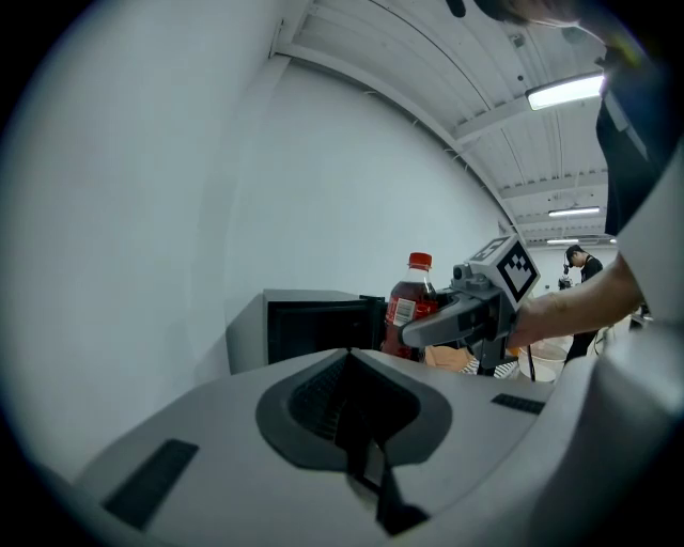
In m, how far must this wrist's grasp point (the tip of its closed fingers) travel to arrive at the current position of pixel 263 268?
0.745

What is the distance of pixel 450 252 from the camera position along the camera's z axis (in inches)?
58.54

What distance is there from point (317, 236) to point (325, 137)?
675 millimetres

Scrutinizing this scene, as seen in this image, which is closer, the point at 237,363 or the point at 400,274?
the point at 237,363

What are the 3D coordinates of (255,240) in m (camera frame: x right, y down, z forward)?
(-0.423, -0.151, 0.715)

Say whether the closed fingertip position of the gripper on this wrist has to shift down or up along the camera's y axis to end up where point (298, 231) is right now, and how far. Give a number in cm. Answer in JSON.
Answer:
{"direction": "up", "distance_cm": 26.7}

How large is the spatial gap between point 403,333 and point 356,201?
37.90 inches

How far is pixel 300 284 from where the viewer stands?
0.825 m

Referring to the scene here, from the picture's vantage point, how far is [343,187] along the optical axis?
924 millimetres

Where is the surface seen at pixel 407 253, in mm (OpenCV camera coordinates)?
(488, -140, 1180)

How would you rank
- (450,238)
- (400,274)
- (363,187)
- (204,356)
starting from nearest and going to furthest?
(204,356)
(363,187)
(400,274)
(450,238)

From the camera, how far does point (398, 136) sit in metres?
1.153

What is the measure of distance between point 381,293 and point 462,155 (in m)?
2.114

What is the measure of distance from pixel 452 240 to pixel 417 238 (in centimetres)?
62.2

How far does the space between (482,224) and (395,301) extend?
2796mm

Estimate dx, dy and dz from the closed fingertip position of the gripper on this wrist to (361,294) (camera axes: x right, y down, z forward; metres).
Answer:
(0.104, 0.086, 0.888)

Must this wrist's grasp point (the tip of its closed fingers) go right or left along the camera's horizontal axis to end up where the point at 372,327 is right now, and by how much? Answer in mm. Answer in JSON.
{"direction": "right", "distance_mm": 95}

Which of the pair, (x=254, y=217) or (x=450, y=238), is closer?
(x=254, y=217)

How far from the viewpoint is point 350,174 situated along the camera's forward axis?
3.089ft

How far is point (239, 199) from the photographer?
66.5cm

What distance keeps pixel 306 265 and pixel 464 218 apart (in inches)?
77.29

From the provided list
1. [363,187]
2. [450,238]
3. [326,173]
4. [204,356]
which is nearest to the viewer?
[204,356]

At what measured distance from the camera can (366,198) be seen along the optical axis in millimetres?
999

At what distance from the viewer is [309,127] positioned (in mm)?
805

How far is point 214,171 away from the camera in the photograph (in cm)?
54.9

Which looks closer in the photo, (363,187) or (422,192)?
(363,187)

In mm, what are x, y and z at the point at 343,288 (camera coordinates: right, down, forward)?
(-1, 99, 939)
